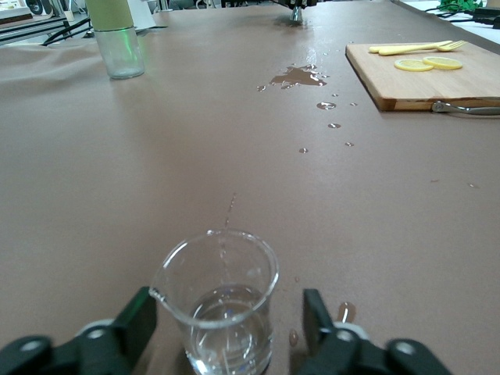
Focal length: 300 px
> Move the end effector until it points at the cup located at column 216, row 280 — how far in each direction, sideways and vertical in cm? Roughly is fine.
1cm left, then 0cm up.
